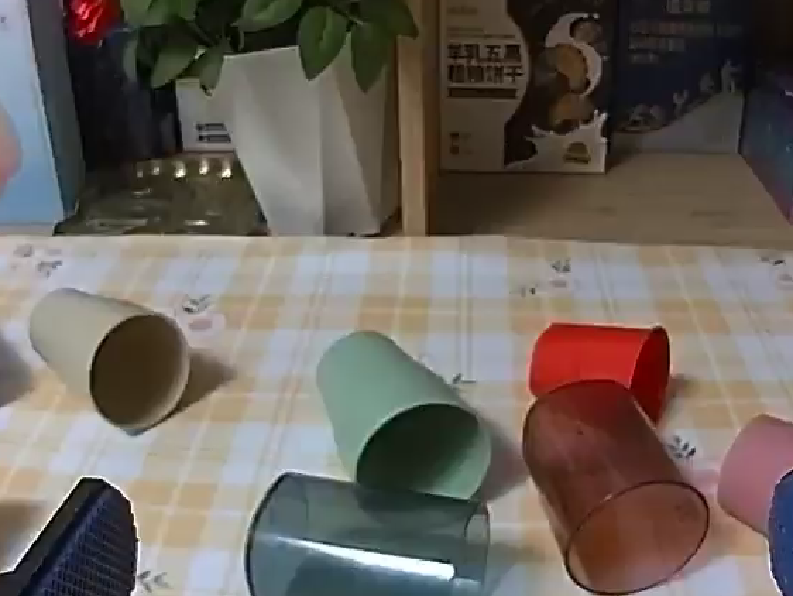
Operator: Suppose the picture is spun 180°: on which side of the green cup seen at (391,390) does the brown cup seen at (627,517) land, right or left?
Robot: left
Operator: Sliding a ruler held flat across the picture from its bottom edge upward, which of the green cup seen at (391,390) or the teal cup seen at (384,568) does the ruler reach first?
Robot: the teal cup
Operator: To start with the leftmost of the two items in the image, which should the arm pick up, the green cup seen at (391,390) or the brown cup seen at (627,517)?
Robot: the green cup
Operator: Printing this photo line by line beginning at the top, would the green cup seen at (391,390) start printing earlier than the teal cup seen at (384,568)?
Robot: yes
